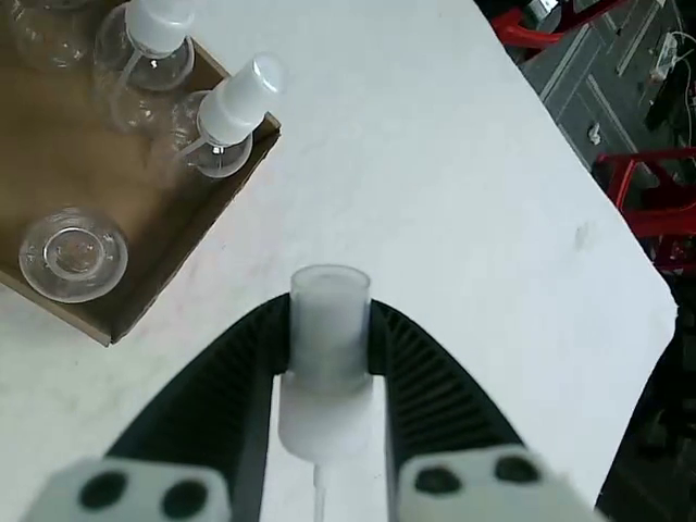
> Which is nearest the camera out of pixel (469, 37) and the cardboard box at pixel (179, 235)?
cardboard box at pixel (179, 235)
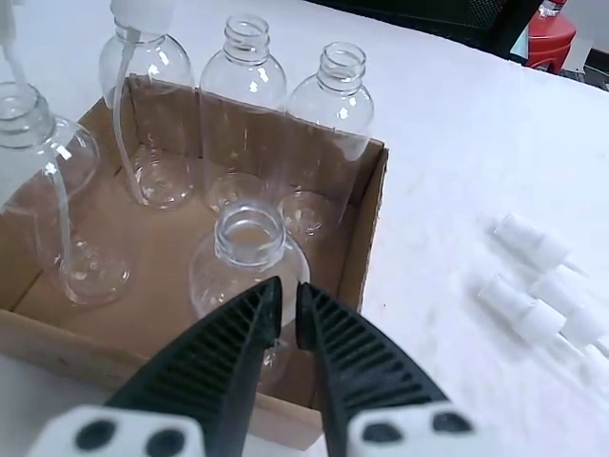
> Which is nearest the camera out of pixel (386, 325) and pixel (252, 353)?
pixel (252, 353)
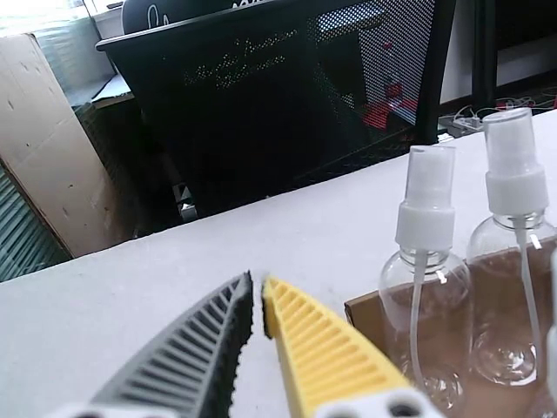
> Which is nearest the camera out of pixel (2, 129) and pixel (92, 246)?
pixel (2, 129)
